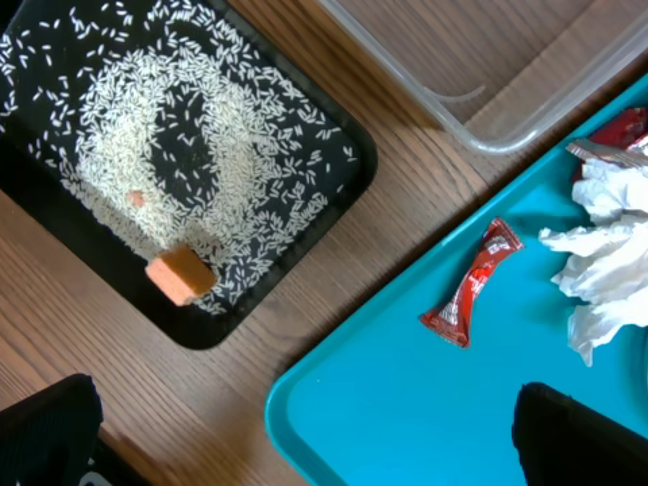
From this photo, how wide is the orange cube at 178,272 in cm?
3.7
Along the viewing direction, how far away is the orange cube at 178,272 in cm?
28.8
